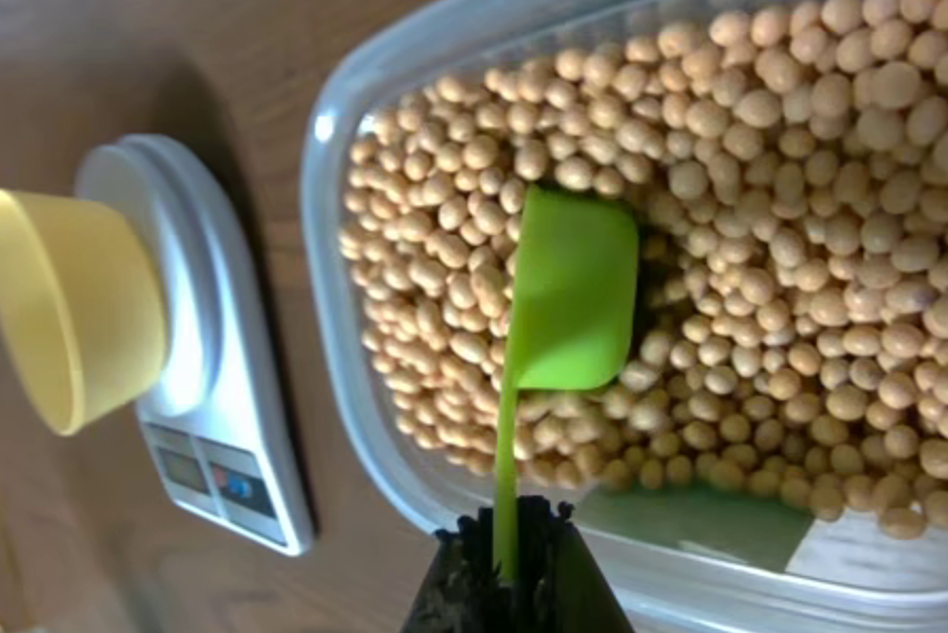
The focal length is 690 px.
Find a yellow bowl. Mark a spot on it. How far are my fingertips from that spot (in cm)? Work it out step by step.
Where the fingertips would meet: pixel (489, 593), depth ≈ 9.5 cm
Yellow bowl: pixel (77, 291), depth ≈ 28.9 cm
Forward = object depth − fingertip depth = 28.9 − 9.5 = 19.4 cm
Right of the fingertips ≈ -17.5 cm
Down from the fingertips ≈ -5.6 cm
Distance = √(forward² + right² + down²) = √(19.4² + (-17.5)² + (-5.6)²) = 26.7 cm
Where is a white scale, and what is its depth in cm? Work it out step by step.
Location: (212, 416)
Edges: (139, 135), (248, 535)
Apparent size = √((248 − 139)² + (535 − 135)²) = 415 px
Actual size ≈ 21.7 cm
Depth = focal length × actual size ÷ apparent size = 690 × 21.7 ÷ 415 = 36.1 cm
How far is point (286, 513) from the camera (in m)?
0.343
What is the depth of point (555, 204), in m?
0.138
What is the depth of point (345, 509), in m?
0.335
